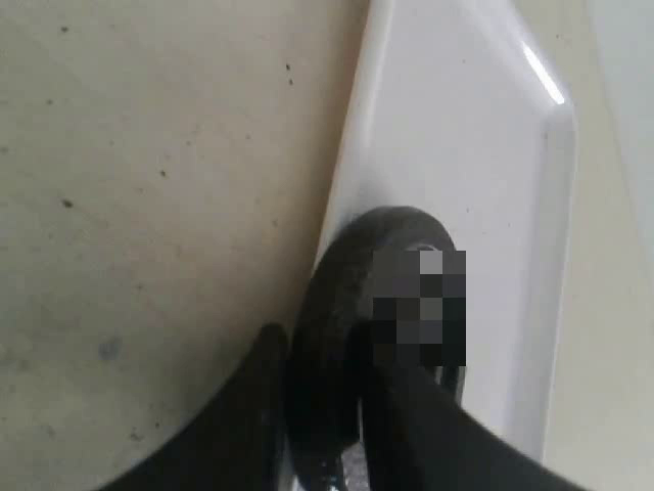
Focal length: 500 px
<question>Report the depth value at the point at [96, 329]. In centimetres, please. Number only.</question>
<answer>10.2</answer>
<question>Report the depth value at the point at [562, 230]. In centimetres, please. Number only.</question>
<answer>29.5</answer>
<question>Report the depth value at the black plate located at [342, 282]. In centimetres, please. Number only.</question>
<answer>11.7</answer>
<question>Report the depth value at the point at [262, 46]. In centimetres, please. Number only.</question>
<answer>13.5</answer>
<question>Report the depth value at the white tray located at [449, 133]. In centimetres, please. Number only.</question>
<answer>21.0</answer>
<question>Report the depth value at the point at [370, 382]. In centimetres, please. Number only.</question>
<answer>11.1</answer>
